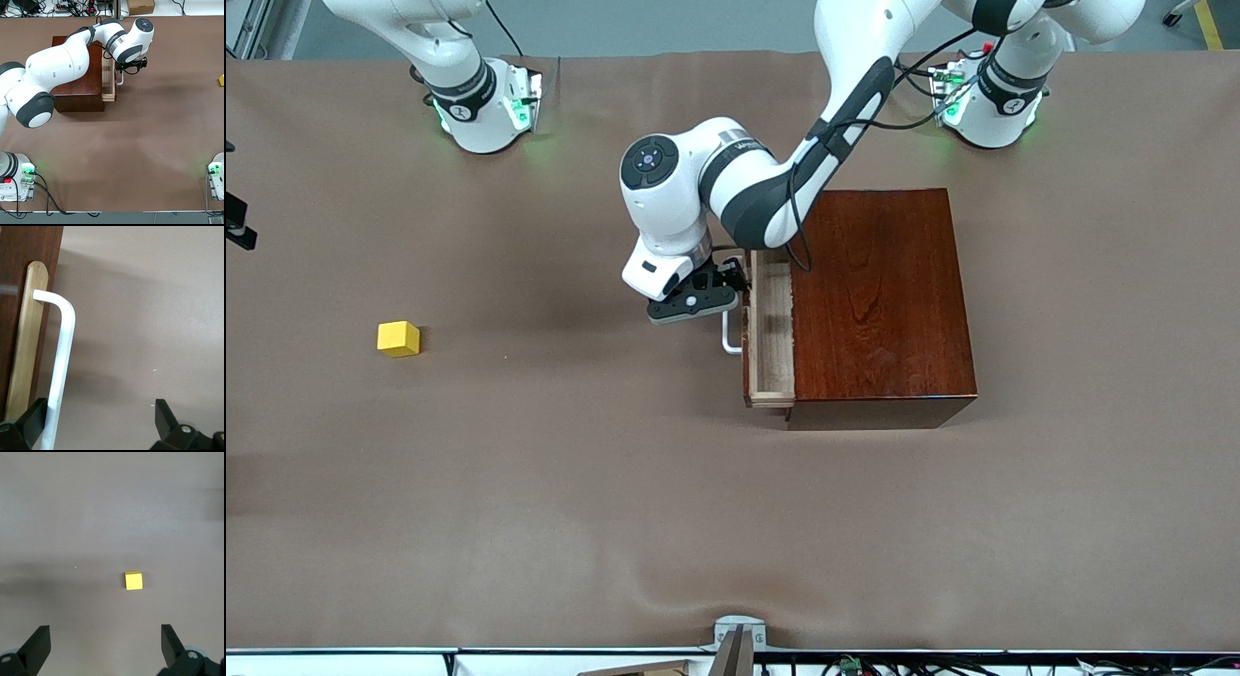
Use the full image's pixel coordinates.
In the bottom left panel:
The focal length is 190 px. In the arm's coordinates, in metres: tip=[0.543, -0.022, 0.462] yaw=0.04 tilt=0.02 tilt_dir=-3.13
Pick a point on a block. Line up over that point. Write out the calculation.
Block: pixel (134, 581)
Where the gripper would land: (116, 561)
Offset right in the picture ≈ 0.054 m
Offset up in the picture ≈ -0.057 m
Picture right, in the arm's axes = (cos(yaw), sin(yaw)) = (cos(0.04), sin(0.04)) = (0.999, 0.040)
Picture up, in the arm's axes = (-sin(yaw), cos(yaw)) = (-0.040, 0.999)
Move = offset right · picture right + offset up · picture up = 0.054 · (0.999, 0.040) + (-0.057) · (-0.040, 0.999) = (0.056, -0.055) m
New position = tip + move = (0.543, -0.022) + (0.056, -0.055) = (0.599, -0.077) m
Distance to move = √(0.056² + (-0.055)²) = 0.078 m
Lined up before moving (within 0.02 m)? 0.078 ≥ 0.02, so no
